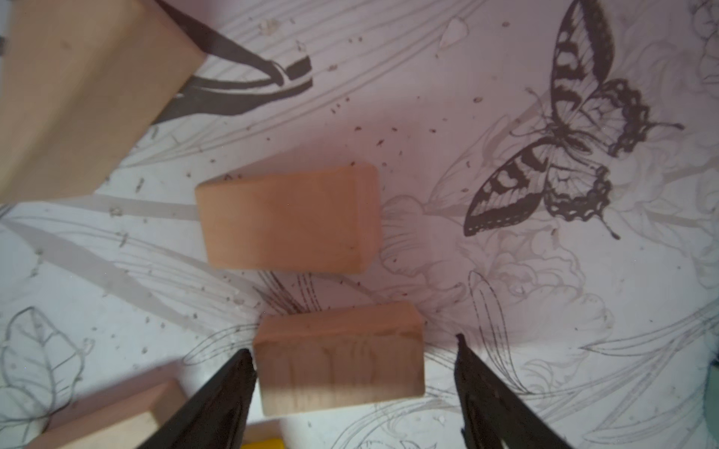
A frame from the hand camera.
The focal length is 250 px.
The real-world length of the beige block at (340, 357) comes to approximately 59 mm.
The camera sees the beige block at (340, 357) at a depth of 91 mm.
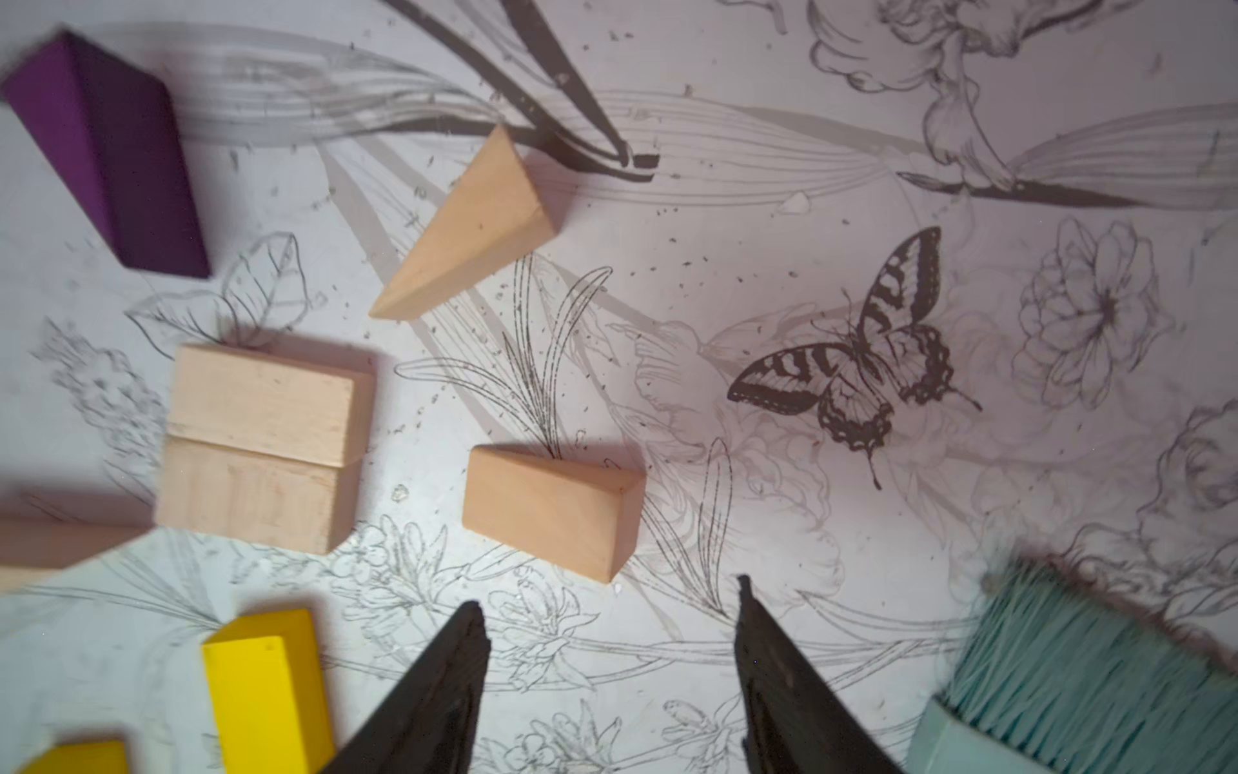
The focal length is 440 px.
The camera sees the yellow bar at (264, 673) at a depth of 151 mm.
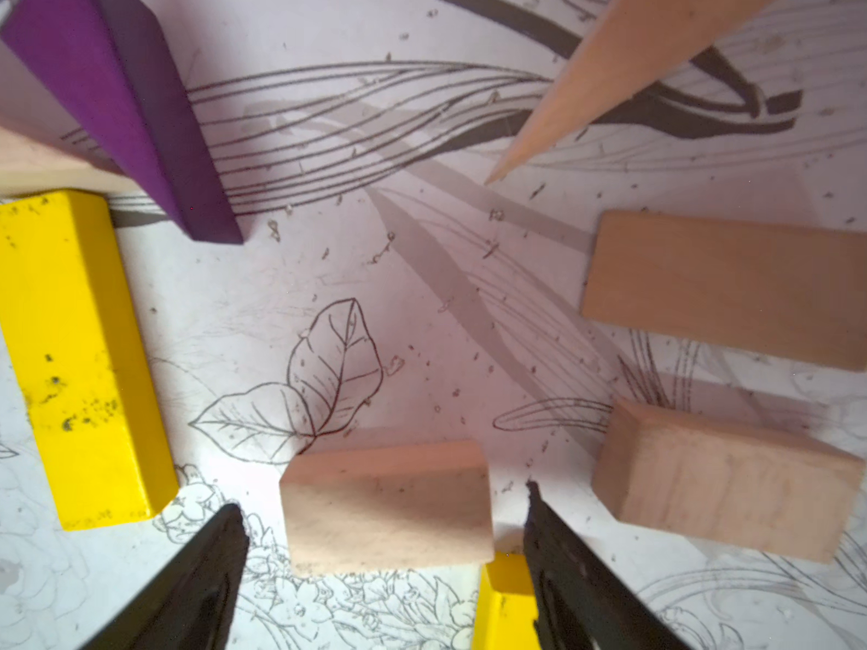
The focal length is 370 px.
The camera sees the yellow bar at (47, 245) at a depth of 99 mm.
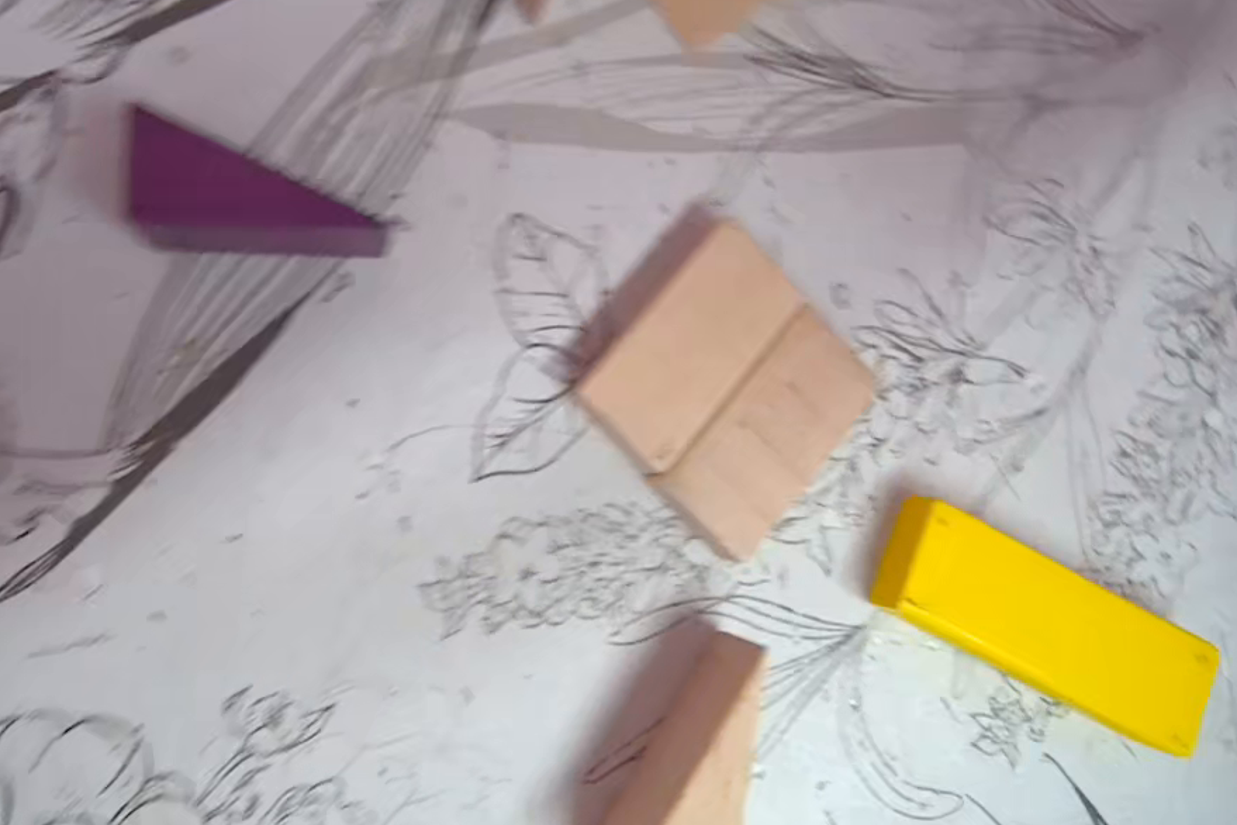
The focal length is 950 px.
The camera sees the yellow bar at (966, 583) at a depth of 246 mm.
